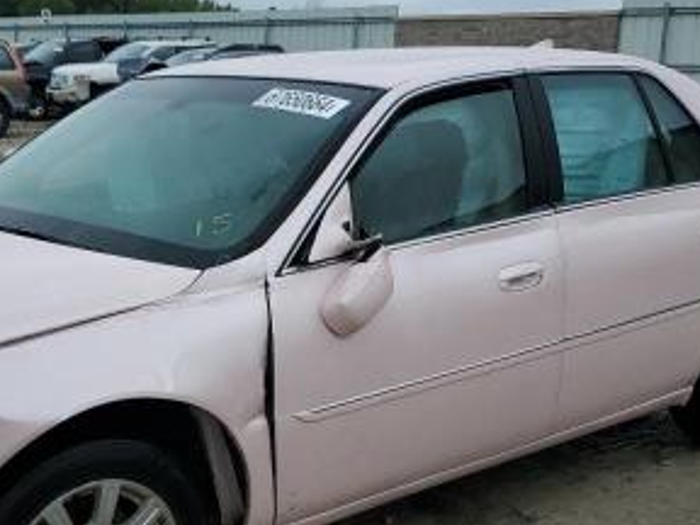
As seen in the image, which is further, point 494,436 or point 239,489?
point 494,436

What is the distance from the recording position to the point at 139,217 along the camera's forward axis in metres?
3.63

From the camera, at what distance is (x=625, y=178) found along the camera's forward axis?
457cm

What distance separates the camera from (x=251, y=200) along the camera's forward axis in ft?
11.7

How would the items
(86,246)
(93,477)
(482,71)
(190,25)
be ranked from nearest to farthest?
1. (93,477)
2. (86,246)
3. (482,71)
4. (190,25)

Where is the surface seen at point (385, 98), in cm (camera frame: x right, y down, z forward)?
(10, -50, 384)

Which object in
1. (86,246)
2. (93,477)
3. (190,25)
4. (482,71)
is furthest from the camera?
(190,25)

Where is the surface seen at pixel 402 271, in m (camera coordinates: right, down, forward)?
(0.15, 0.03, 3.68)

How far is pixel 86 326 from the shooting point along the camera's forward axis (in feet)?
9.77

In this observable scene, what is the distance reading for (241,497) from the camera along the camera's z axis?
332cm

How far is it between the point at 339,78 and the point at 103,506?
1.68m

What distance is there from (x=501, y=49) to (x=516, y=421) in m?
1.43

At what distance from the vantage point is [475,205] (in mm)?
3998

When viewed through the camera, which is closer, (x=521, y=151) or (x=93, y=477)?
(x=93, y=477)

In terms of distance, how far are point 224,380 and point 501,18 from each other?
2602cm

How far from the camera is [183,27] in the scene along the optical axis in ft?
113

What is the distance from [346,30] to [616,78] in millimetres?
26070

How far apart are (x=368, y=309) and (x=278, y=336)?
298 millimetres

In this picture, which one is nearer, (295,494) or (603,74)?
(295,494)

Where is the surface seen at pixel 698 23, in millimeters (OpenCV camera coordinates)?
(6400, -4382, 23717)

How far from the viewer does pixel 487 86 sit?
165 inches

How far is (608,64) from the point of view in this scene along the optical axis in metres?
4.76

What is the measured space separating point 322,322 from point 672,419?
2689 millimetres
